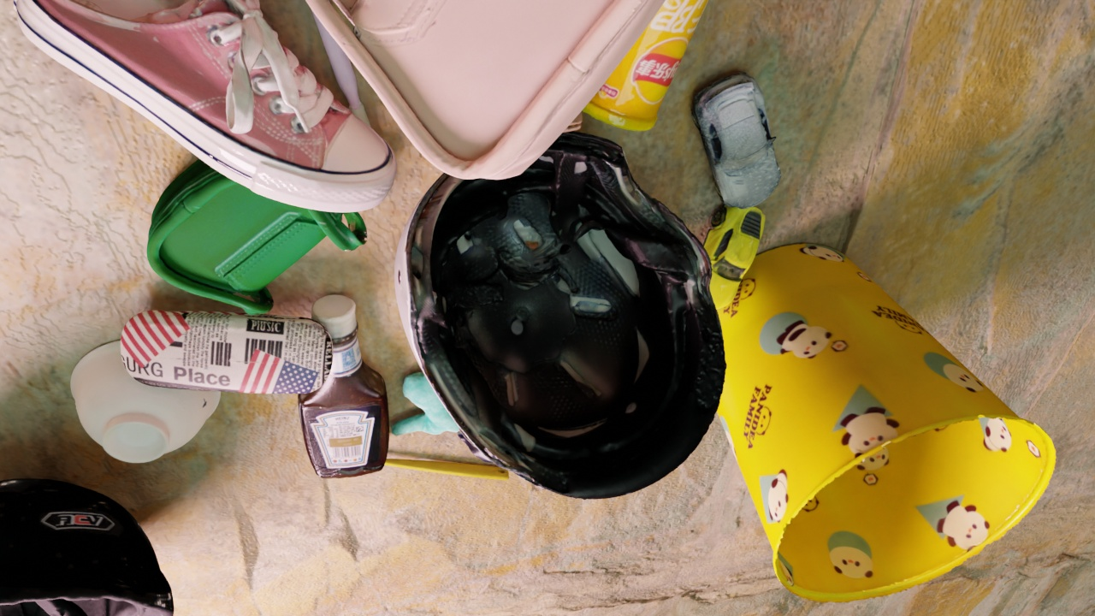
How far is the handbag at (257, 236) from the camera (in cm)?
57.5
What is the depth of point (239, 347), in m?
0.606
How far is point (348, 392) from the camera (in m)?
0.689
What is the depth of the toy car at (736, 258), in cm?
70.3
